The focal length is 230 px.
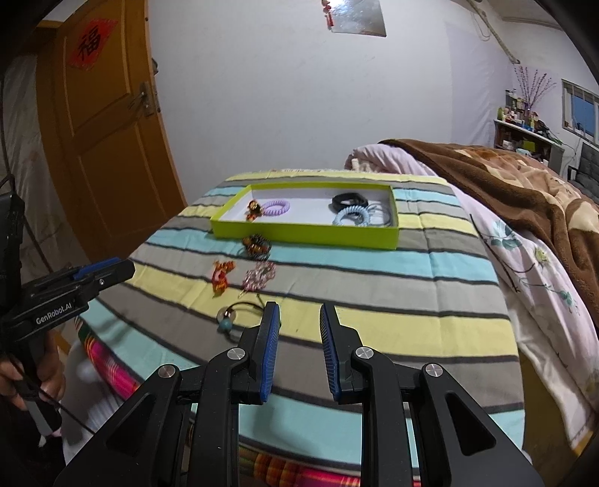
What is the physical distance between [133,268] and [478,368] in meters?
0.325

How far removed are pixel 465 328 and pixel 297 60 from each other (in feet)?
4.887

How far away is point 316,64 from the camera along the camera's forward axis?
105.3 centimetres

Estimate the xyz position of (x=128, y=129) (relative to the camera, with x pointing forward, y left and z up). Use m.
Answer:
(0.802, 0.851, 0.615)

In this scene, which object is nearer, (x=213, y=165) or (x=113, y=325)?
(x=113, y=325)

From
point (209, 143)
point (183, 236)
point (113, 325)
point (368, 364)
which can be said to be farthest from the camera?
point (209, 143)

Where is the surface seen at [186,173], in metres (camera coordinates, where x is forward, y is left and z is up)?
(1.337, 0.734, 0.518)

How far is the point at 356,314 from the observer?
0.704ft

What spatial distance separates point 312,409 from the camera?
0.143 metres

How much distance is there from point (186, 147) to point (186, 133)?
9.3 centimetres

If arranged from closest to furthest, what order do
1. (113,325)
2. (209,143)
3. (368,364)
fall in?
(368,364), (113,325), (209,143)

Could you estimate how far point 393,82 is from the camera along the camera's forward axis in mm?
1148

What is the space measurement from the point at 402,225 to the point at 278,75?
1.280 meters

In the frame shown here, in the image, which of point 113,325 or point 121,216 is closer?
point 113,325

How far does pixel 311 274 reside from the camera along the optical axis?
0.269 m

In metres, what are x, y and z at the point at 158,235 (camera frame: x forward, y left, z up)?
(0.405, 0.280, 0.033)

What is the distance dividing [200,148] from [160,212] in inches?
19.07

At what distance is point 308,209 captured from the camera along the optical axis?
15.56 inches

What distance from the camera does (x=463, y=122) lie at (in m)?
1.342

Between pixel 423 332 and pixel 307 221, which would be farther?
pixel 307 221

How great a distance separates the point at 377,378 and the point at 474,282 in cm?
23.7

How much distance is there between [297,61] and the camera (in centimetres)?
103.0

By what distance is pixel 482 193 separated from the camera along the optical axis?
490mm
